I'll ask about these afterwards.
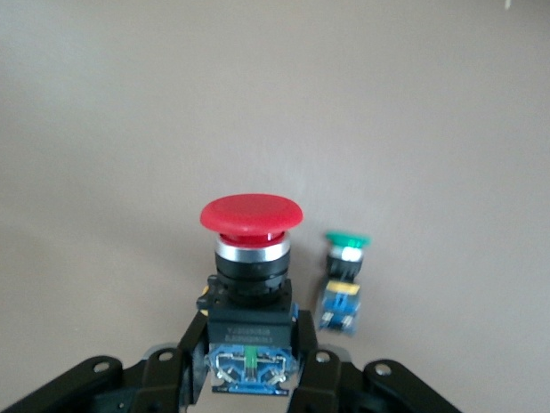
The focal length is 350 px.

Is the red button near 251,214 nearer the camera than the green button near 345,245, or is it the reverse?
The closer one is the red button.
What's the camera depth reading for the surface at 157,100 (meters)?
Close to 0.319 m.
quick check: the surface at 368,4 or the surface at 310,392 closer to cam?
the surface at 310,392
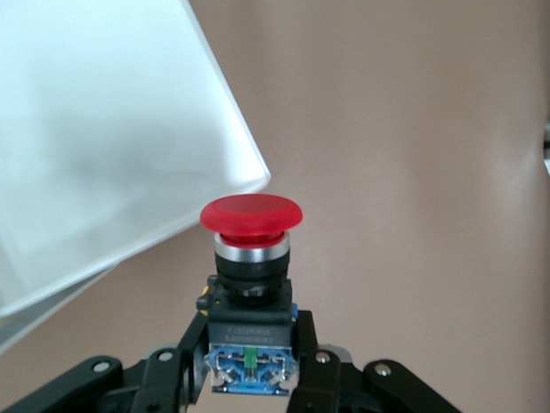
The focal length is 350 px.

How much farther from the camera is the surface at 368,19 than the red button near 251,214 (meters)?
Close to 0.296 m.
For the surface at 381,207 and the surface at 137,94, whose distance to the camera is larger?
The surface at 381,207 lies farther out.
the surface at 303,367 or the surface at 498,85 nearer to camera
Closer: the surface at 303,367
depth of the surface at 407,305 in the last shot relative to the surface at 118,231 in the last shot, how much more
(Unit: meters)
Roughly 0.179 m.
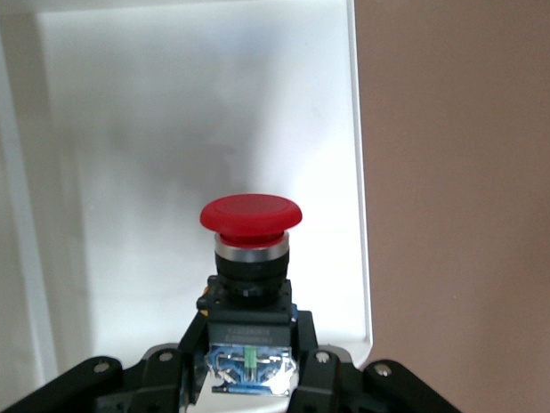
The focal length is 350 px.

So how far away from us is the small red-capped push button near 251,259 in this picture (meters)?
Estimated at 0.120 m.
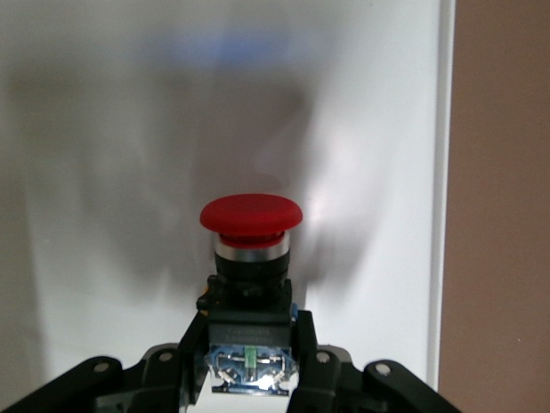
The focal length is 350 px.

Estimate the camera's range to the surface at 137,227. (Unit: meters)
0.169 m from the camera.
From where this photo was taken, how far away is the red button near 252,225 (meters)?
Approximately 0.119 m.
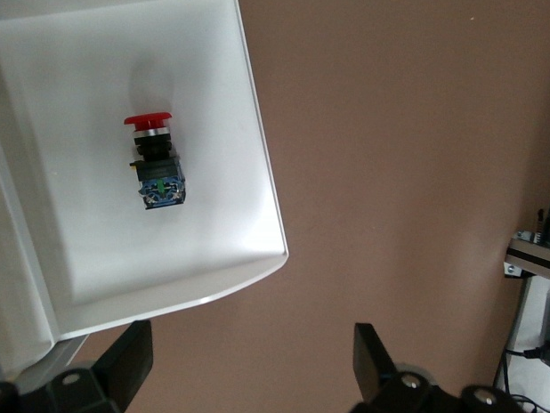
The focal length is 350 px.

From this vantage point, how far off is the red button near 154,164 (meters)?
It's roughly 0.304 m from the lens.
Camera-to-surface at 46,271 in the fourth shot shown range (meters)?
The depth is 0.173 m.
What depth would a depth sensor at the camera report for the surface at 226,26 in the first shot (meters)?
Close to 0.319 m.
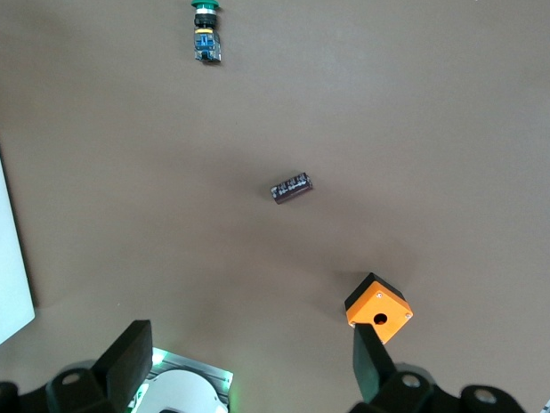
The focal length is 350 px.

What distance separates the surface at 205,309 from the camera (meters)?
It's about 0.639 m away.
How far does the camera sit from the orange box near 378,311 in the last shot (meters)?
Estimated at 0.540 m.
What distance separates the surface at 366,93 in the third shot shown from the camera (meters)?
The depth is 0.376 m.
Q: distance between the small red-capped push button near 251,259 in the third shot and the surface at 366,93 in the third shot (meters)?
About 0.312 m, straight-line.
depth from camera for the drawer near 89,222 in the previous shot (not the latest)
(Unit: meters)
The camera is 0.315 m from the drawer near 89,222 in the previous shot (not the latest).
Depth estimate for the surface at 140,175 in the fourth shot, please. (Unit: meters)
Looks like 0.164 m.
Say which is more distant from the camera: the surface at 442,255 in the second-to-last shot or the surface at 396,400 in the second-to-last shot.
It's the surface at 442,255 in the second-to-last shot.
